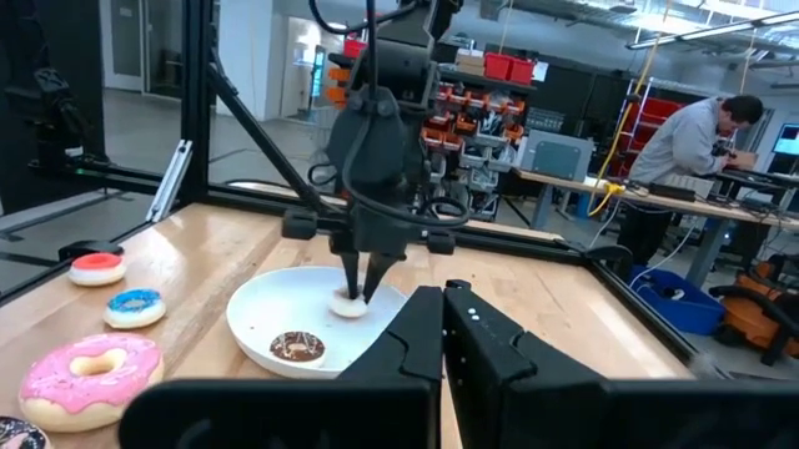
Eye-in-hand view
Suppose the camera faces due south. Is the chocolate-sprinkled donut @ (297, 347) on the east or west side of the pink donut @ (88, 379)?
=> West.
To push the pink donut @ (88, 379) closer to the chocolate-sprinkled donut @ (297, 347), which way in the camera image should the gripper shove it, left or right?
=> Right.
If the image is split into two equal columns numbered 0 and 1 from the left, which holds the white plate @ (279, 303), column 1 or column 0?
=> Column 0.
